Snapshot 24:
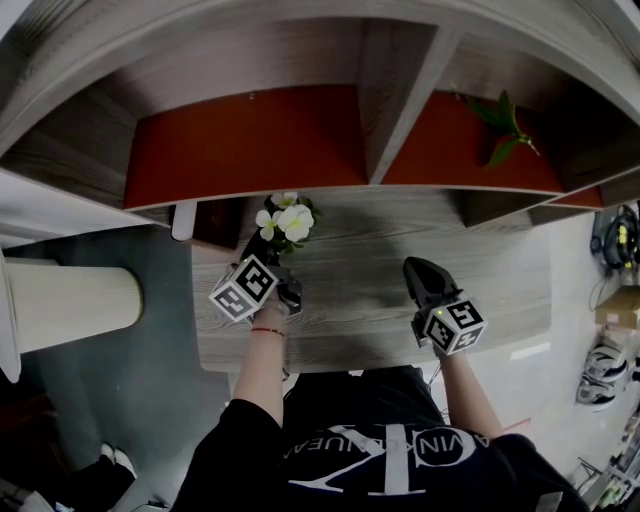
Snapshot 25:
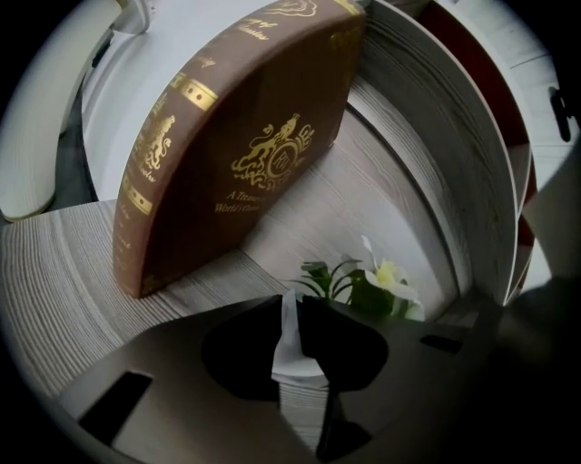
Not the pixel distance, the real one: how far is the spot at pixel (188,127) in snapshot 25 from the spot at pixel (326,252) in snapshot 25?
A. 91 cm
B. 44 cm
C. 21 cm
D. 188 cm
C.
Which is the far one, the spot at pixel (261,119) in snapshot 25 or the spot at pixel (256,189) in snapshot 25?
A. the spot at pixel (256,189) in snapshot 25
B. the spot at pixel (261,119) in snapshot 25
A.
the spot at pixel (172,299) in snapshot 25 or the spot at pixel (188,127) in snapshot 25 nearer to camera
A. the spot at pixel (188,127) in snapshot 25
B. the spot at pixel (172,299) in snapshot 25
A.
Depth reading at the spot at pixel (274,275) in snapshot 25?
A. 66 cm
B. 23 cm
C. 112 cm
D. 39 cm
B.
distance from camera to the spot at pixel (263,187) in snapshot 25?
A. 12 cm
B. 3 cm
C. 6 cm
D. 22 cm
A.
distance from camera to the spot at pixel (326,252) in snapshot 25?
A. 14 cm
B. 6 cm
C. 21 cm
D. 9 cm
C.
